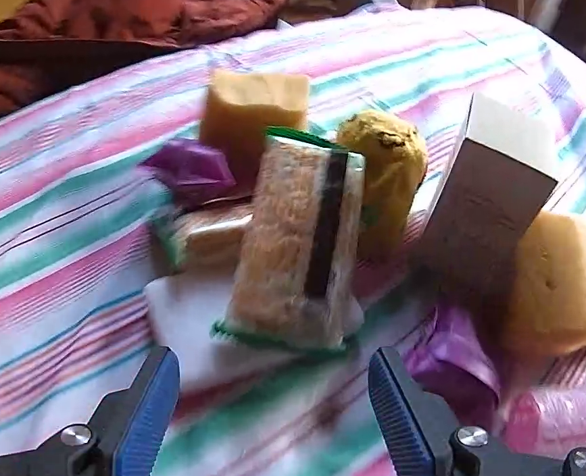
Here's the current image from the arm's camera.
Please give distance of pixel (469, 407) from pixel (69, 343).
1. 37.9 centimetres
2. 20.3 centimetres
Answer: 2.
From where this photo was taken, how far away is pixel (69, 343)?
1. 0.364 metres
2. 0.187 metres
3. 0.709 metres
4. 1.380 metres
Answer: 2.
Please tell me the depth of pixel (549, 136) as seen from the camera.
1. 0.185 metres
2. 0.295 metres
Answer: 1.
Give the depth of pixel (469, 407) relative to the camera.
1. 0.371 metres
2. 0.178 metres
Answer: 2.
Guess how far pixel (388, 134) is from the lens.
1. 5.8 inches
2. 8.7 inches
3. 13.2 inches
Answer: 2.
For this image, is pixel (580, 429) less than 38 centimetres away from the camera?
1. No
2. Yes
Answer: 2.
